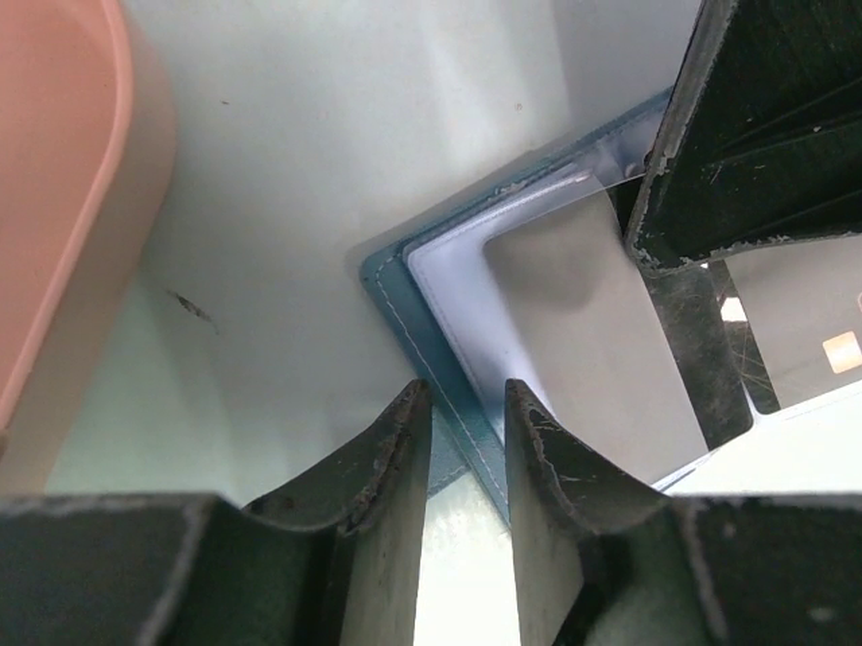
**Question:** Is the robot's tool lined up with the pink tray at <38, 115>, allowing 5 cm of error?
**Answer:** no

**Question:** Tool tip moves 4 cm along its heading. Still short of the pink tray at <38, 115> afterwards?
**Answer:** no

